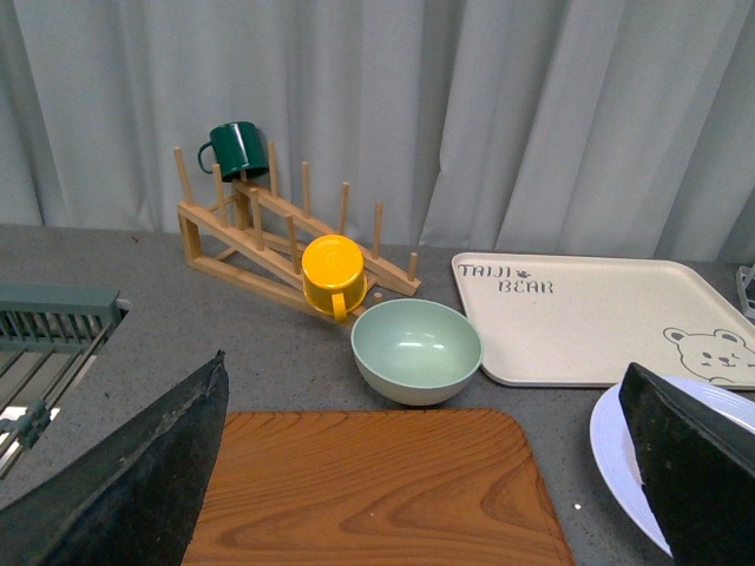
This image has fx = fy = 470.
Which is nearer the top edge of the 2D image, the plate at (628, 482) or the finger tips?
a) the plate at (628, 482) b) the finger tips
b
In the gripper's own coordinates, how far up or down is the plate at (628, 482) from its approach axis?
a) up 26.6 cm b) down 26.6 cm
b
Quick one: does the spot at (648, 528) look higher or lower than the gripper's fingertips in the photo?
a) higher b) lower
b
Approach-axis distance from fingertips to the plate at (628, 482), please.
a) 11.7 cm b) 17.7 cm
b
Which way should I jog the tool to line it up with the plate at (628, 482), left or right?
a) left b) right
b
